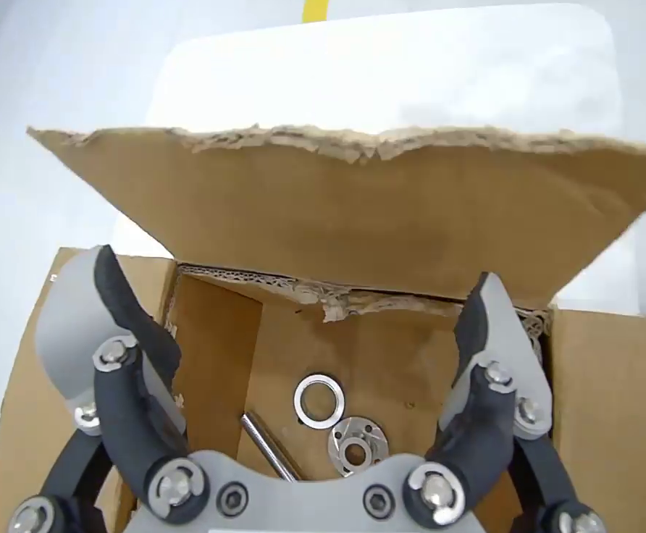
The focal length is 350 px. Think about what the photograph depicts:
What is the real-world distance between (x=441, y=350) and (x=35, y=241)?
1.693 m

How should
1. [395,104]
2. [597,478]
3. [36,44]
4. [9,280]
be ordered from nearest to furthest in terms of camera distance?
[597,478] < [395,104] < [9,280] < [36,44]

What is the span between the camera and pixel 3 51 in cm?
176.0

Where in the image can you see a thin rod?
(267,449)

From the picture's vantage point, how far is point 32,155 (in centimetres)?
149.5

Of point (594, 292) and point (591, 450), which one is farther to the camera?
point (594, 292)

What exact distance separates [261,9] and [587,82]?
143.2 cm

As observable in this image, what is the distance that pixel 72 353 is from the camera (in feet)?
0.254

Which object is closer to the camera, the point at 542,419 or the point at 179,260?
the point at 542,419

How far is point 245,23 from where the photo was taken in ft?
4.517

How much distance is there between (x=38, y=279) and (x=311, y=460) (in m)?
1.518

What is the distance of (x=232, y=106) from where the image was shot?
469mm

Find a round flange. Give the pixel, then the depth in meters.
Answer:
(359,446), 0.332 meters

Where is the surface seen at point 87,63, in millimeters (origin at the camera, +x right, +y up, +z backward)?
(-1137, 987, -1546)

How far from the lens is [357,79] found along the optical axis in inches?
16.99

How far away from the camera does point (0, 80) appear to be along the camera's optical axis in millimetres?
1703

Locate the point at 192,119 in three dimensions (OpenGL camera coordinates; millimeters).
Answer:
(-188, 211, -482)

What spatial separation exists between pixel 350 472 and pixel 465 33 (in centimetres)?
50.3

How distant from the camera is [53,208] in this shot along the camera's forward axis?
1.387 m

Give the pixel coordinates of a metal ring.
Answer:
(319,400)
